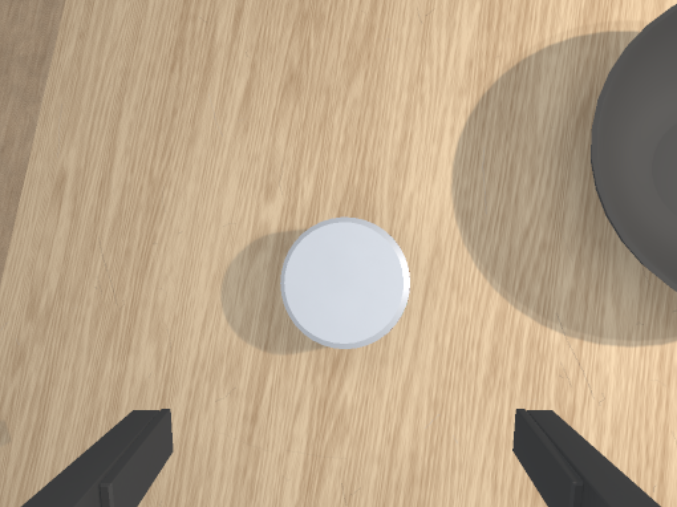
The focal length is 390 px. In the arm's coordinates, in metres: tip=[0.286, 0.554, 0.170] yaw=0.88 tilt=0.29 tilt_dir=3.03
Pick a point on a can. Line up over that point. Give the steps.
Can: at (345, 283)
Spot straight below the gripper: (385, 336)
Error right in the picture ~ -0.022 m
Error up in the picture ~ 0.038 m
Picture right, in the arm's axes = (cos(yaw), sin(yaw)) = (cos(0.88), sin(0.88)) = (0.637, 0.771)
Picture up, in the arm's axes = (-sin(yaw), cos(yaw)) = (-0.771, 0.637)
Move = error right * picture right + error up * picture up = -0.022 * (0.637, 0.771) + 0.038 * (-0.771, 0.637) = (-0.043, 0.007) m
Goal = tip + move = (0.286, 0.554) + (-0.043, 0.007) = (0.243, 0.561) m
Distance to move = sqrt((-0.043)**2 + 0.007**2) = 0.044 m
Lined up before moving (within 0.02 m)? 0.044 >= 0.02, so no
